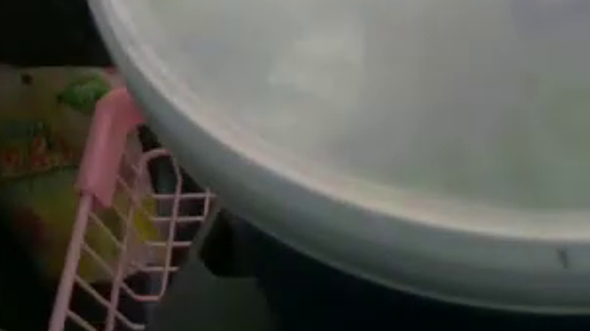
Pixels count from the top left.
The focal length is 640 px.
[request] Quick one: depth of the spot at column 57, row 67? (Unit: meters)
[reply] 0.502 m
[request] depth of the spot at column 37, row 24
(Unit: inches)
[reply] 19.2 in
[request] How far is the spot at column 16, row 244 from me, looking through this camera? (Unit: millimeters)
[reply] 637 mm
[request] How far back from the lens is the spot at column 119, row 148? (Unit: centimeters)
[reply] 43.9 cm
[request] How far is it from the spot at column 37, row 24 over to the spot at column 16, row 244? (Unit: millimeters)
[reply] 240 mm
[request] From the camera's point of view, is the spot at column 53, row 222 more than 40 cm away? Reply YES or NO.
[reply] YES
